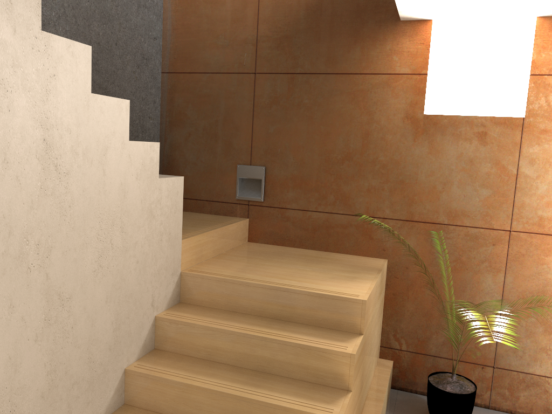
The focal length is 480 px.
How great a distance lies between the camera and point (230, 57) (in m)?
3.55

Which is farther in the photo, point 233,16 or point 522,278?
point 233,16

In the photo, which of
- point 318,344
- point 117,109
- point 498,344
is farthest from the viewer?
point 498,344

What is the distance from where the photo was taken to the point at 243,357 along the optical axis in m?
2.35

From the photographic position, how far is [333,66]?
3.31m

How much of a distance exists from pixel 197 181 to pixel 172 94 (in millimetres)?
713

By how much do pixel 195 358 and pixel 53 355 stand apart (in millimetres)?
774

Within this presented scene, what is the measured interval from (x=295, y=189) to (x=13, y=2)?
7.40ft

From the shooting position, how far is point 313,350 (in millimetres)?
2231

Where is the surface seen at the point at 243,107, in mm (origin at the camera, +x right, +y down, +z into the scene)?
(-238, -743, 3554)

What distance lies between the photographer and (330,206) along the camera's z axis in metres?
3.42

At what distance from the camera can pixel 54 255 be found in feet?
5.88

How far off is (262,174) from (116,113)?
63.3 inches

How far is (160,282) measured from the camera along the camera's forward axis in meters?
2.52

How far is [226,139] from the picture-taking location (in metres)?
3.63

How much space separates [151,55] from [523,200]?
9.16ft

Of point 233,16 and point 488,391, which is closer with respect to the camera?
point 488,391

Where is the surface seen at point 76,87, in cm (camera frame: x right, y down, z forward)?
(-76, -45, 182)

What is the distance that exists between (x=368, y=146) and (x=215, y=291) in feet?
4.78

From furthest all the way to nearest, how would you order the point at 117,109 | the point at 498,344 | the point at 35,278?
1. the point at 498,344
2. the point at 117,109
3. the point at 35,278

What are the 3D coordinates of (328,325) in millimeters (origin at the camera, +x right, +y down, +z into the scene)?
(270, 609, 2458)

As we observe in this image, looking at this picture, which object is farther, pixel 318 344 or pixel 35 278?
pixel 318 344

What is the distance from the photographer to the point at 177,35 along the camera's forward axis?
3673 mm
